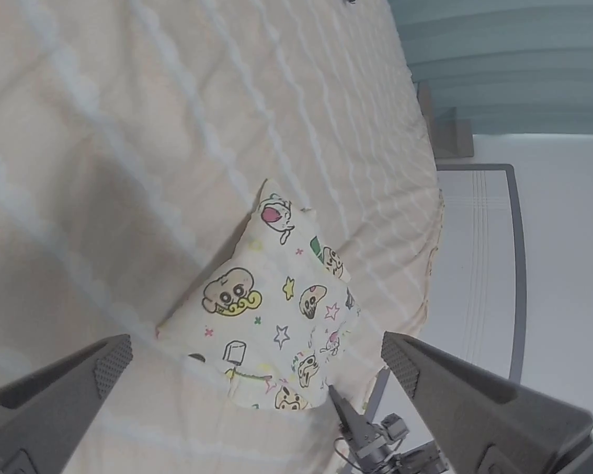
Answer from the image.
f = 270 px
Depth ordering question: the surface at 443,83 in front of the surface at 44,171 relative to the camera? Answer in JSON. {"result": false}
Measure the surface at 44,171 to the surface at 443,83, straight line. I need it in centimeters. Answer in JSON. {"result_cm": 177.2}
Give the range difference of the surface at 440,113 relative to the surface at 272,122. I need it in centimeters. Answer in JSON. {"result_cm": 120.4}
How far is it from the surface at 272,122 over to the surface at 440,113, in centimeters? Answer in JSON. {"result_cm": 163.8}
